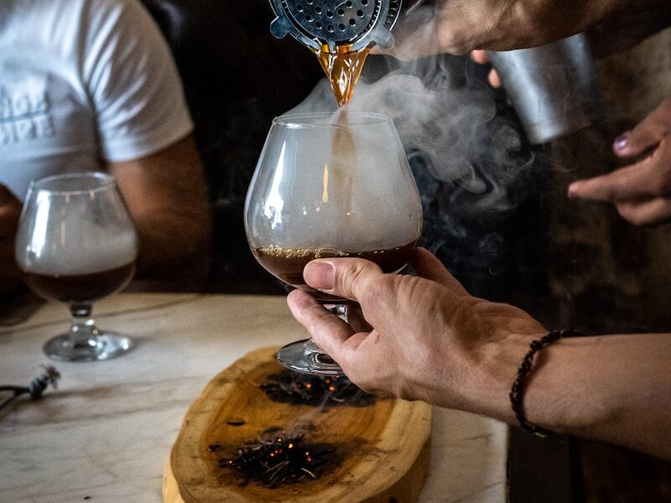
To grasp the metal cup, what opening width is needed?
A: 0.091 m B: 0.711 m C: 0.359 m D: 0.181 m
=> A
Does the second snifter glass at (330, 206) have a width larger than 0.2 m?
A: No B: Yes
=> A
Next: overall length of the smoldering herbs at (281, 462).
A: 0.063 m B: 0.034 m
=> A
What's the biggest dimension of the amber liquid in glass at (300, 259)?
A: 0.081 m B: 0.054 m
=> A
